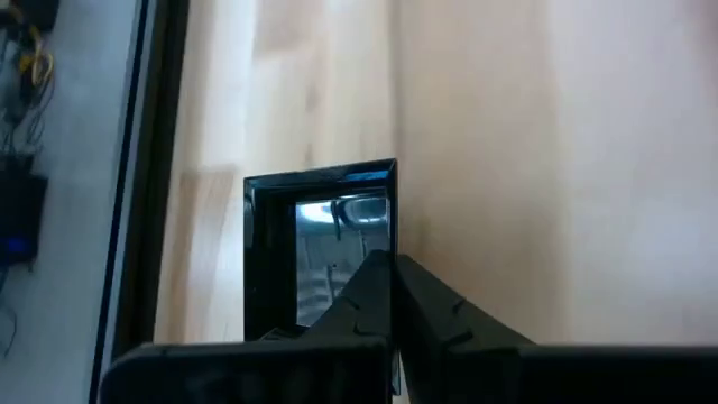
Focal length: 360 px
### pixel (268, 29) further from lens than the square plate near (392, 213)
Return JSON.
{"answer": true}

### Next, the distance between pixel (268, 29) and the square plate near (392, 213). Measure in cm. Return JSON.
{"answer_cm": 12.6}

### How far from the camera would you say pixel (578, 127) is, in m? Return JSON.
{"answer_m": 0.112}

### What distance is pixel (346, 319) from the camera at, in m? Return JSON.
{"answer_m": 0.067}

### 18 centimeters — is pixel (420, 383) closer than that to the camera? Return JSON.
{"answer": true}

